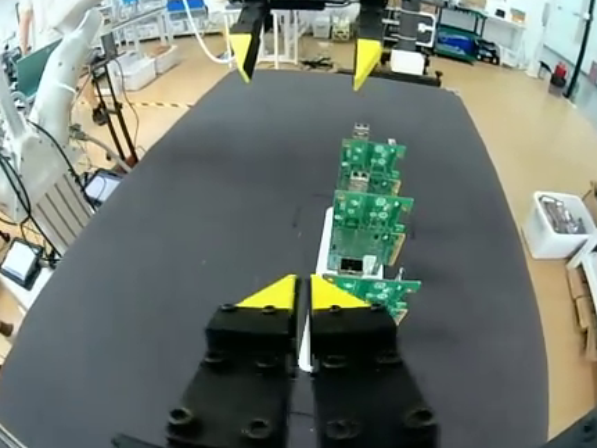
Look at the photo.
- the spot at pixel [141, 113] range from camera (centimeters): 221.4
- closest between the boards seen at [367, 215] and the spot at pixel [220, 301]: boards seen at [367, 215]
- est. distance the spot at pixel [287, 32] to the boards seen at [367, 215] (centimeters): 323.0
- real distance the spot at pixel [141, 113] to the spot at pixel [186, 246] (centimeters): 242.8
- the spot at pixel [402, 11] compared to the spot at pixel [287, 32], nearer: spot at pixel [402, 11]
